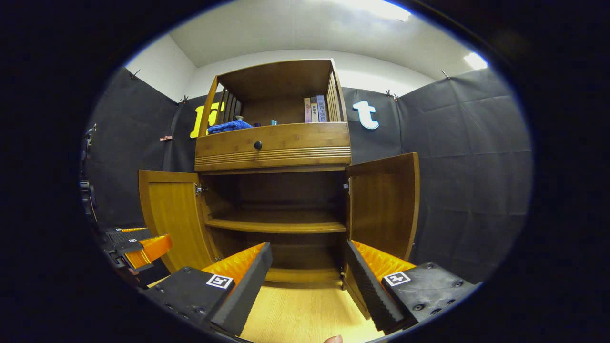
<question>Let me know the depth of the spot at (420, 207). Reply in plain English.</question>
<answer>The camera is separated from the spot at (420, 207) by 823 mm.</answer>
<question>How distant is the closed drawer at (271, 145) from the blue cloth at (228, 126)? Reply in plain English.</question>
<answer>Between the blue cloth at (228, 126) and the closed drawer at (271, 145), the distance is 218 mm.</answer>
<question>I'm wondering how far the spot at (188, 163) is from the spot at (191, 150). Reply in plain English.</question>
<answer>The spot at (188, 163) lies at a distance from the spot at (191, 150) of about 106 mm.</answer>
<question>How long would a straight line from the spot at (420, 207) to the spot at (368, 178) be? Reply in plain English.</question>
<answer>From the spot at (420, 207) to the spot at (368, 178) it is 872 mm.</answer>
<question>Guess how far the spot at (368, 178) is from the lens. Reply in plain English.</question>
<answer>Along the camera's viewing axis, the spot at (368, 178) is 313 mm out.</answer>
<question>How far does the spot at (221, 146) sit from the spot at (391, 118)? Reply in plain English.</question>
<answer>Measured point to point, the spot at (391, 118) and the spot at (221, 146) are 1226 mm apart.</answer>
<question>How far back from the lens is the closed drawer at (271, 145)? Reply in plain English.</question>
<answer>The depth of the closed drawer at (271, 145) is 450 mm.</answer>
<question>camera to the blue cloth at (228, 126) distance pls
Reply in plain English.</question>
<answer>The z-distance from the camera to the blue cloth at (228, 126) is 496 mm.</answer>
